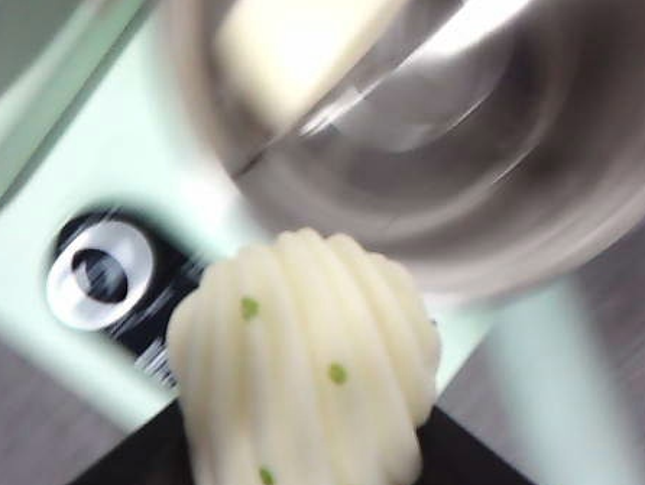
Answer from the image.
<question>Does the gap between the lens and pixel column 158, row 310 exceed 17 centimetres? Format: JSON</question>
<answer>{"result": true}</answer>
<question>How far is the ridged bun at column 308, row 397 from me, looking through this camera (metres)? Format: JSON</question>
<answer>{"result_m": 0.093}</answer>
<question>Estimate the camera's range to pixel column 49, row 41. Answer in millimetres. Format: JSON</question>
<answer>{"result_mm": 214}</answer>
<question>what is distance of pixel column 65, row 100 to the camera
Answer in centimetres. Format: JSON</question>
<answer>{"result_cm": 23.8}</answer>
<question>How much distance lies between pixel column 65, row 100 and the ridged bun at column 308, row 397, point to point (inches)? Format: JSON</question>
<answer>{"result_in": 7.4}</answer>
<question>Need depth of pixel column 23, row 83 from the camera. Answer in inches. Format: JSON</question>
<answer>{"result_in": 8.5}</answer>
